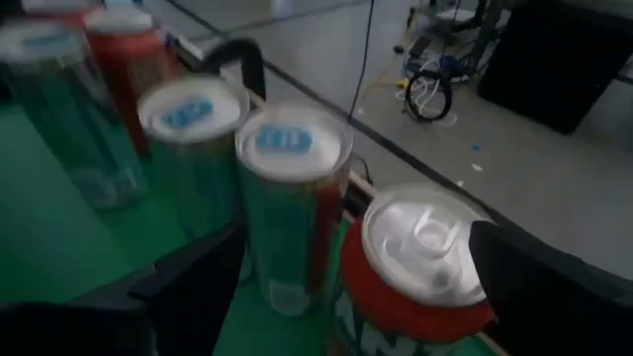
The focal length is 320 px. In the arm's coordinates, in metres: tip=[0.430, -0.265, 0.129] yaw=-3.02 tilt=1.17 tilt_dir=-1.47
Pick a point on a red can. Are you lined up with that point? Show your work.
Red can: pixel (420, 267)
Going straight down, the gripper lands at: (345, 263)
Offset right in the picture ≈ 0.026 m
Offset up in the picture ≈ -0.005 m
Picture right, in the arm's axes = (cos(yaw), sin(yaw)) = (cos(-3.02), sin(-3.02)) = (-0.993, -0.121)
Picture up, in the arm's axes = (-sin(yaw), cos(yaw)) = (0.121, -0.993)
Move = offset right × picture right + offset up × picture up = 0.026 × (-0.993, -0.121) + (-0.005) × (0.121, -0.993) = (-0.026, 0.002) m
Goal = tip + move = (0.430, -0.265) + (-0.026, 0.002) = (0.404, -0.263) m
Length of the move = √((-0.026)² + 0.002²) = 0.026 m
Lined up (within 0.02 m)? 0.026 ≥ 0.02, so no
